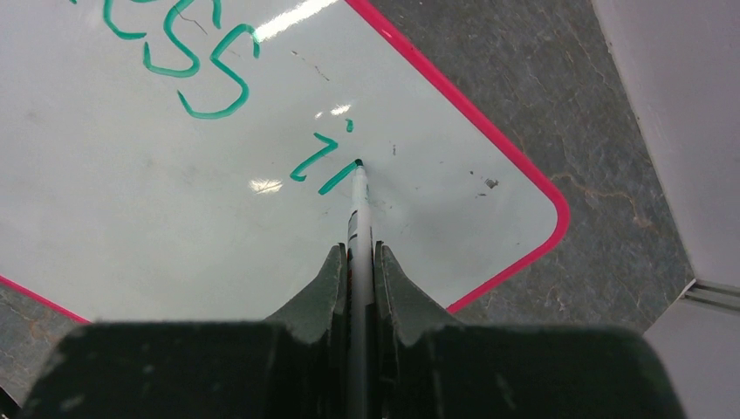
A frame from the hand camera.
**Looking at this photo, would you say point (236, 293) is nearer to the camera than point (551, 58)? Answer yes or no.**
yes

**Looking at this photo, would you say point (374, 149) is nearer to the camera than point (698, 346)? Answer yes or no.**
yes

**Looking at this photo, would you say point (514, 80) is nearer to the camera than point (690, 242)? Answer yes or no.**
yes

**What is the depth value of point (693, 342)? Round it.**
51 cm

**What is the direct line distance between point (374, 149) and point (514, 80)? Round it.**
32 cm

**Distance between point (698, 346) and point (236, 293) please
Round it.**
60 cm

